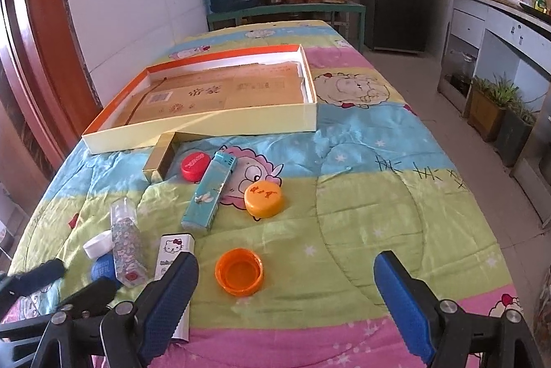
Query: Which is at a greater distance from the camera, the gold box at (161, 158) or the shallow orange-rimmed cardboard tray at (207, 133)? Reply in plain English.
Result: Comparing the gold box at (161, 158) with the shallow orange-rimmed cardboard tray at (207, 133), the object at greater depth is the shallow orange-rimmed cardboard tray.
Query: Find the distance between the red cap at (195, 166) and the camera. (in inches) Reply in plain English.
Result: The distance between the lens and the red cap at (195, 166) is 8.7 inches.
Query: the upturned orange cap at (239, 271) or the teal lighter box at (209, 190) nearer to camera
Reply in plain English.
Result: From the camera's viewpoint, the closer of the upturned orange cap at (239, 271) and the teal lighter box at (209, 190) is the upturned orange cap.
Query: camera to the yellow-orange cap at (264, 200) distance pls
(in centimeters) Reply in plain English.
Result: The distance from the camera to the yellow-orange cap at (264, 200) is 19.1 centimeters.
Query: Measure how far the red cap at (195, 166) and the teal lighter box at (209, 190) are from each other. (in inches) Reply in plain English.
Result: The distance of the red cap at (195, 166) from the teal lighter box at (209, 190) is about 1.4 inches.
